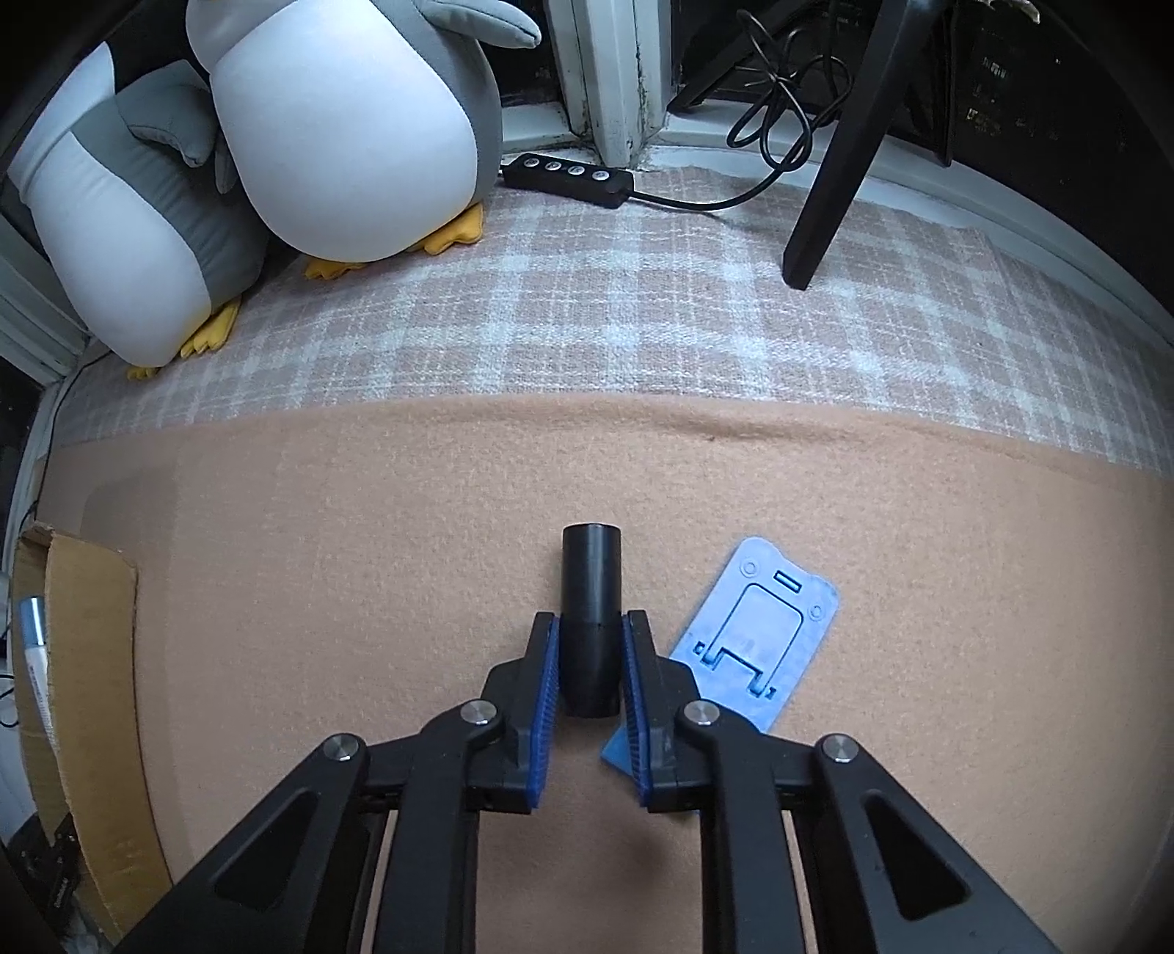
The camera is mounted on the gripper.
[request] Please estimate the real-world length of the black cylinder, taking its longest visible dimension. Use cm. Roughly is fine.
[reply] 5 centimeters, roughly.
